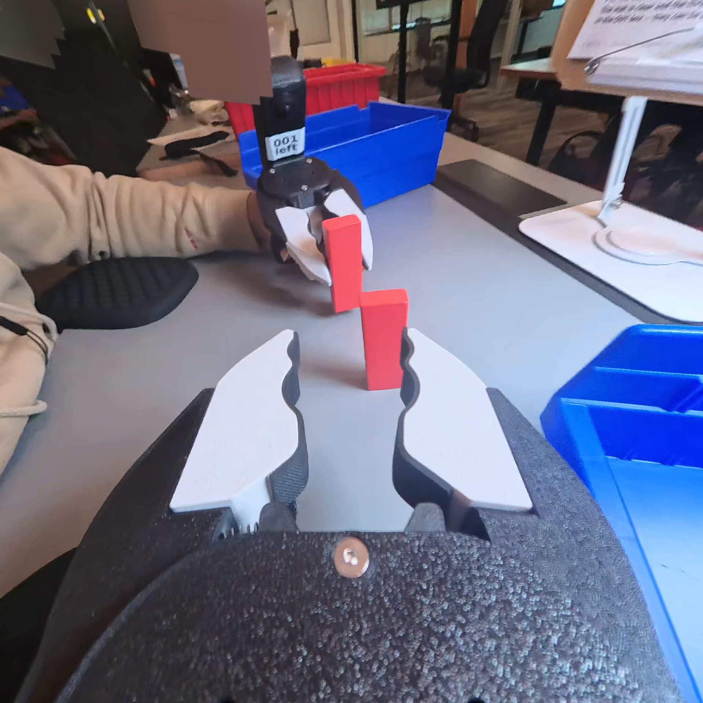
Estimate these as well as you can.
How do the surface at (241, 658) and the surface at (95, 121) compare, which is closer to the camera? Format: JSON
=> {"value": "surface at (241, 658)"}
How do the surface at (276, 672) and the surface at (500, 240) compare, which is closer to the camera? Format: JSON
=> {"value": "surface at (276, 672)"}
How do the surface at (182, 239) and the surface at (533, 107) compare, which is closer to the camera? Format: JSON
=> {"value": "surface at (182, 239)"}
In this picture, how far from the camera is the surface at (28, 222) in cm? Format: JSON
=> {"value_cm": 33.0}
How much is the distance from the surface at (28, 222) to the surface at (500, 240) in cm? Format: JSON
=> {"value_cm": 56.0}
